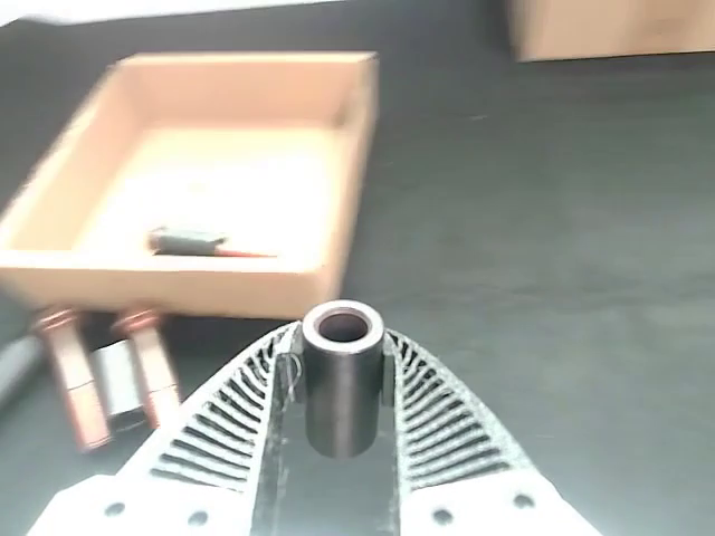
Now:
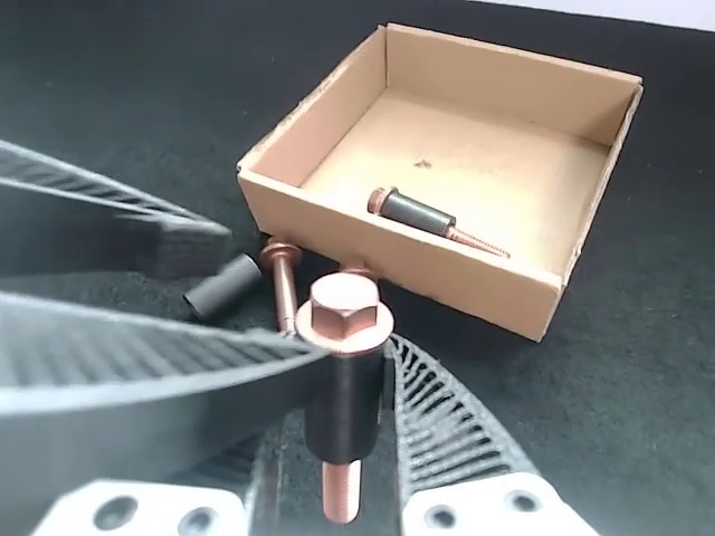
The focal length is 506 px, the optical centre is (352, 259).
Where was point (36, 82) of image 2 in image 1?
out of view
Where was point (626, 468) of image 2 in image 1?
hidden
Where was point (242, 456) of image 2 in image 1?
on the gripper
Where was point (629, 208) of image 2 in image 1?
[383, 171]
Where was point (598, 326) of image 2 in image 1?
[373, 287]
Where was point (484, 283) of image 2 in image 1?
[254, 285]
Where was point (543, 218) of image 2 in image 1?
[310, 203]
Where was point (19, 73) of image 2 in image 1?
out of view
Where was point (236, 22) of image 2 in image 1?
out of view
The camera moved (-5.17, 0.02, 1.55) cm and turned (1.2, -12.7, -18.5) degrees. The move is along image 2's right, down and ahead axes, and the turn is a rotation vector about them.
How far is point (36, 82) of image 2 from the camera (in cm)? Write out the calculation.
Same point in image 1: out of view, so can't triangulate
Estimated depth ≈ 40.3 cm
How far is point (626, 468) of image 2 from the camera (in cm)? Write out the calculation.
Same point in image 1: hidden, so can't triangulate
Estimated depth ≈ 18.9 cm
